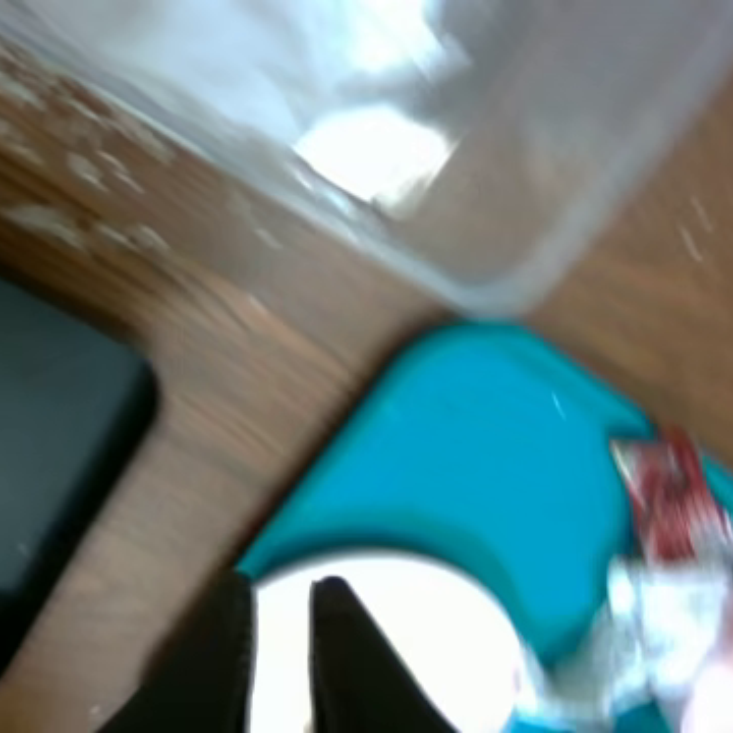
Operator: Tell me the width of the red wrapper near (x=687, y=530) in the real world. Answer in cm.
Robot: roughly 3.7 centimeters
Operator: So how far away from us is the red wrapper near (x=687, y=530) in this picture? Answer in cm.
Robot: roughly 33.3 centimeters
